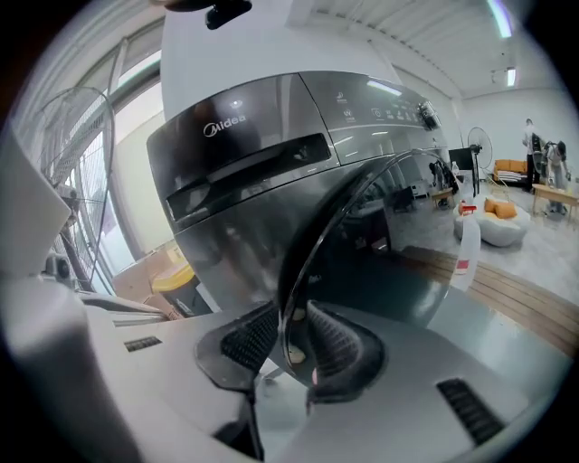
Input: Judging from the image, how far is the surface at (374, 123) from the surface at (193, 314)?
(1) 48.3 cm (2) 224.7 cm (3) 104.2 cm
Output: 3
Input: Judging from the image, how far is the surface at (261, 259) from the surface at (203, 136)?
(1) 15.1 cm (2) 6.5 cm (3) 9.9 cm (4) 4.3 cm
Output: 1
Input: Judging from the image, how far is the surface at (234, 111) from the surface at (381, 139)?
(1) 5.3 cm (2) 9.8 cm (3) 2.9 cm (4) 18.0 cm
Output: 4
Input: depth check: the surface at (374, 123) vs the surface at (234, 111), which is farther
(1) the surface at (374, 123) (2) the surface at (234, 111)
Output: 1
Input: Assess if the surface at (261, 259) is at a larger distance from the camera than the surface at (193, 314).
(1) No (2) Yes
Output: 1
